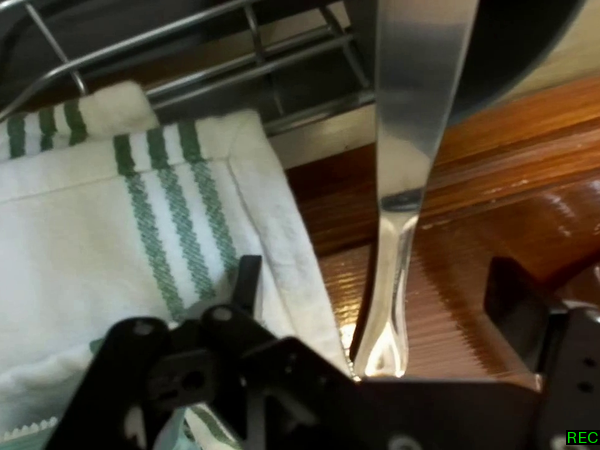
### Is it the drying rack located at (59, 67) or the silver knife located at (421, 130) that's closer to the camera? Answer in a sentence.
The silver knife is nearer.

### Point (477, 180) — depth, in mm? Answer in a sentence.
Its depth is about 165mm.

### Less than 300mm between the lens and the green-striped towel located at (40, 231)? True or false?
true

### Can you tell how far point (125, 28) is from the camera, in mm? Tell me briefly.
Maybe 204mm.

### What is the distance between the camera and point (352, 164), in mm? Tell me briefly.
169mm or so.

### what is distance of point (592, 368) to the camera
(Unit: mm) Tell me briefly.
Close to 92mm.

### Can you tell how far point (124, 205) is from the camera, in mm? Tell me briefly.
Maybe 156mm.

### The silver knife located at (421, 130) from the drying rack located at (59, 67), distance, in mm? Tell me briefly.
Roughly 169mm.

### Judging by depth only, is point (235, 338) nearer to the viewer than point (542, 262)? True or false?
true

